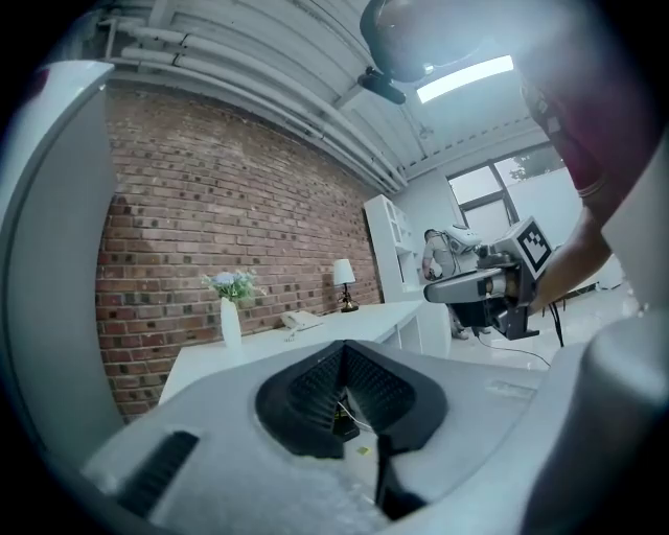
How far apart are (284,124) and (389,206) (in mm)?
1486

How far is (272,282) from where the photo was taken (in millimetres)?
899

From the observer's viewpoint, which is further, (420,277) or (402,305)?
(420,277)

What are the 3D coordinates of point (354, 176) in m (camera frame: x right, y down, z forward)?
(0.233, -1.277, 2.039)

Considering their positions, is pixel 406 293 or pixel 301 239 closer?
pixel 301 239

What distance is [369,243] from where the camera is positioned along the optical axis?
73.91 inches

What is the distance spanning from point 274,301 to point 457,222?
2.852 meters

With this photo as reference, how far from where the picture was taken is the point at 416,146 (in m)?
2.071

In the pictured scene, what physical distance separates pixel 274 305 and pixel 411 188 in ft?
9.951

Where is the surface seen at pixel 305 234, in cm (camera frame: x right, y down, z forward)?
(-24.6, -24.3, 116.9)

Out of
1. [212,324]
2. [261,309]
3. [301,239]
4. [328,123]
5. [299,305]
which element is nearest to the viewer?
[212,324]

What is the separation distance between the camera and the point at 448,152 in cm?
207.9

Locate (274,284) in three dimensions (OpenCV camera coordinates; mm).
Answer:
(-382, 109, 905)

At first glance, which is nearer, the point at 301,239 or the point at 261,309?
the point at 261,309

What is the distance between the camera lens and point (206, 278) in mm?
531

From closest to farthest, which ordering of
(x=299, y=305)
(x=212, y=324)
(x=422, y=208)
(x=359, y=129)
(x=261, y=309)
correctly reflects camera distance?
(x=212, y=324)
(x=261, y=309)
(x=299, y=305)
(x=359, y=129)
(x=422, y=208)

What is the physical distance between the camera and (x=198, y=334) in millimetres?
549

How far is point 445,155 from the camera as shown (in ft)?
6.975

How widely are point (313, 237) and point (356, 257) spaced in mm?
574

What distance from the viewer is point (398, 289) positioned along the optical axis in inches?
63.52

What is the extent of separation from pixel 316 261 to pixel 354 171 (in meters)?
1.665

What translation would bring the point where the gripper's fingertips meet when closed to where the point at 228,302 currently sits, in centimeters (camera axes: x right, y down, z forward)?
(-44.1, 8.9, 43.3)

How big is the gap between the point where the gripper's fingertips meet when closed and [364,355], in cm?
2.4

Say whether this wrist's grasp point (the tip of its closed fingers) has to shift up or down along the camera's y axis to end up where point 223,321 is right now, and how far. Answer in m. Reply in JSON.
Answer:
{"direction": "down", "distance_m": 0.165}

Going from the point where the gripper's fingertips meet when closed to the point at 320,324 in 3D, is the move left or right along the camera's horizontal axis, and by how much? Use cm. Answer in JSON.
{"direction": "left", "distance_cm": 10.3}

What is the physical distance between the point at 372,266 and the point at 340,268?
2.609ft

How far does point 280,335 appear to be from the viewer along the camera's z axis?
68.6cm
